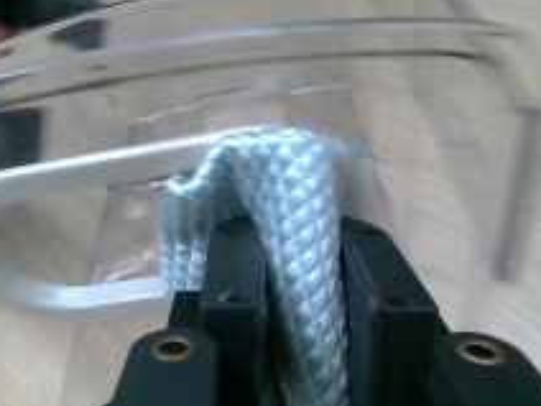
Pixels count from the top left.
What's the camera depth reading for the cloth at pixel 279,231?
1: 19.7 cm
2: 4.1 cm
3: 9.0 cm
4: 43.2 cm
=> 3
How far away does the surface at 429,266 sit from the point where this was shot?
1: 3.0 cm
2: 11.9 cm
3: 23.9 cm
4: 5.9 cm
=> 3
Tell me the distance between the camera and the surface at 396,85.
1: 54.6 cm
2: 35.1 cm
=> 2
